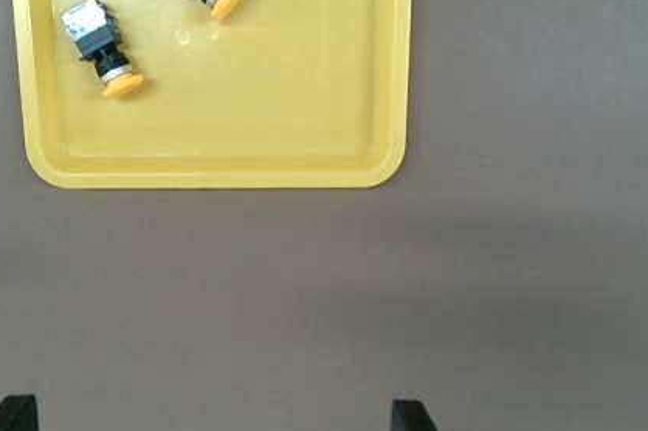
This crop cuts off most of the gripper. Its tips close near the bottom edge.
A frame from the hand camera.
### distance gripper fingertips→the yellow tray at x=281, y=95?
around 16.1 inches

